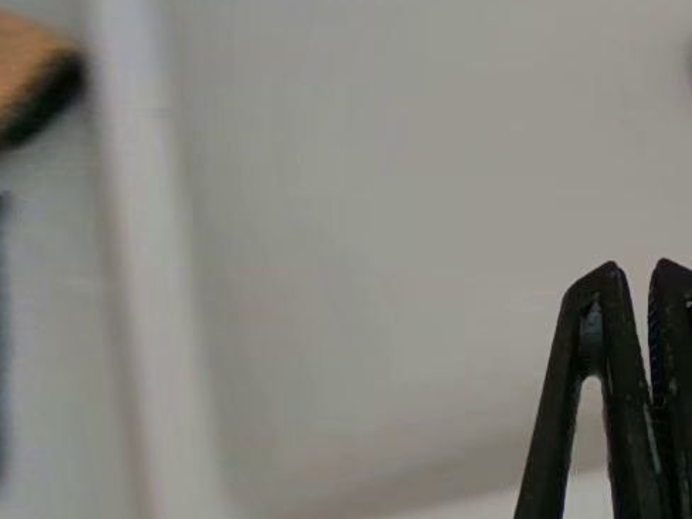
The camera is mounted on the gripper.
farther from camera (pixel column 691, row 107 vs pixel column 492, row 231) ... pixel column 691, row 107
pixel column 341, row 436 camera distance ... 0.291m
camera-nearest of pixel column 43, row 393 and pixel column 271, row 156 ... pixel column 43, row 393
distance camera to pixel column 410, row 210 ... 0.355m
